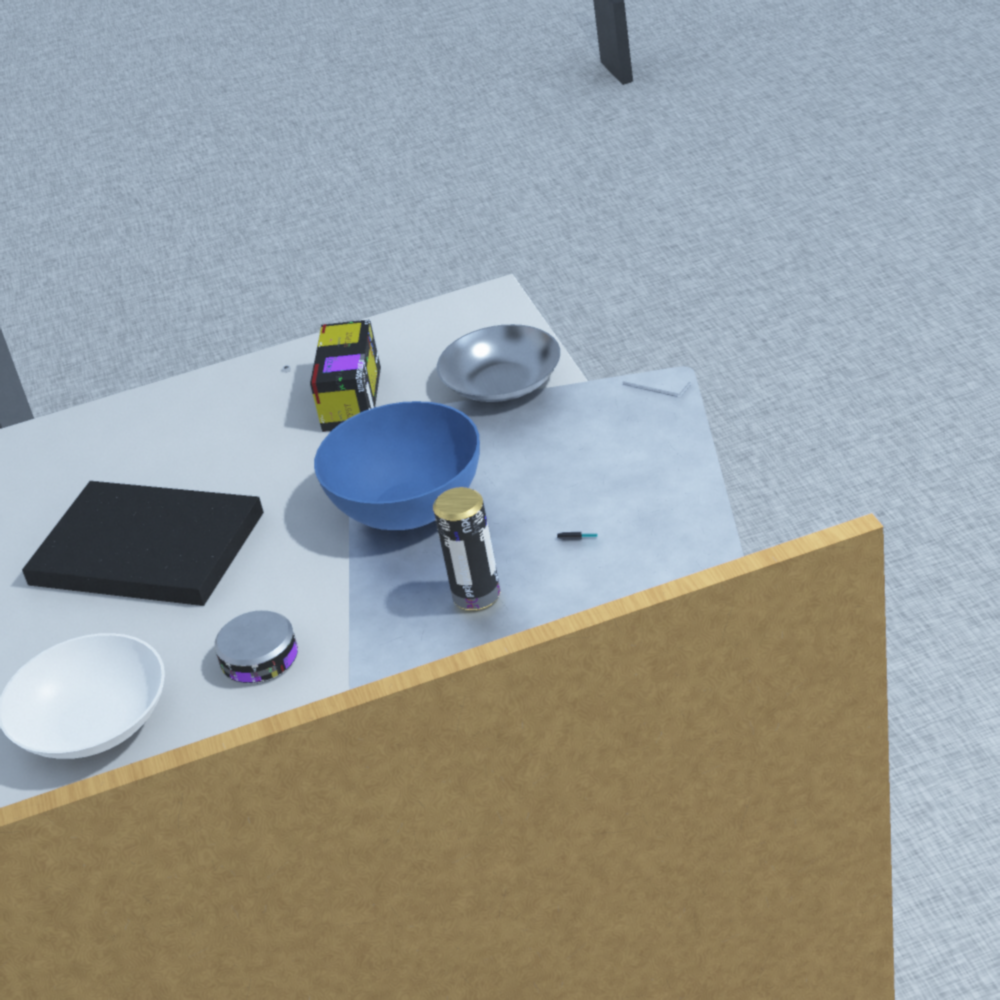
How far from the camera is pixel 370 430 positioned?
219.7cm

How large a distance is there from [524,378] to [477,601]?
43.1cm

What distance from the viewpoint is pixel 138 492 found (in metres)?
2.221

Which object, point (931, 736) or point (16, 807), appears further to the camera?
point (931, 736)

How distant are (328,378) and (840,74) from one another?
8.979 ft

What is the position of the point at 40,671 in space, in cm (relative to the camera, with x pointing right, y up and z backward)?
(-49.0, -18.3, -198.1)

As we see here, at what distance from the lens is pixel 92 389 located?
398.0cm

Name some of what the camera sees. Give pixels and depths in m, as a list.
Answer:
- bowl (82, 695): 1.982 m

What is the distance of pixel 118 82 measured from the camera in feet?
17.124

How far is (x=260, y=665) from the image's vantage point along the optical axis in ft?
6.377

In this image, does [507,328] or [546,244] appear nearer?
[507,328]

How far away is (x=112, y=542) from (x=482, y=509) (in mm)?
482

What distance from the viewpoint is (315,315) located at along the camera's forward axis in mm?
4085

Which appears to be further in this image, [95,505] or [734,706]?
[95,505]

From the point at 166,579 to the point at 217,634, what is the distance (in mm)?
132

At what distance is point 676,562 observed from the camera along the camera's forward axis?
201.7cm

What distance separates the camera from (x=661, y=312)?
3.892m

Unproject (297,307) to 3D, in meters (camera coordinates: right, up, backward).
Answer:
(-0.449, 0.427, -4.122)
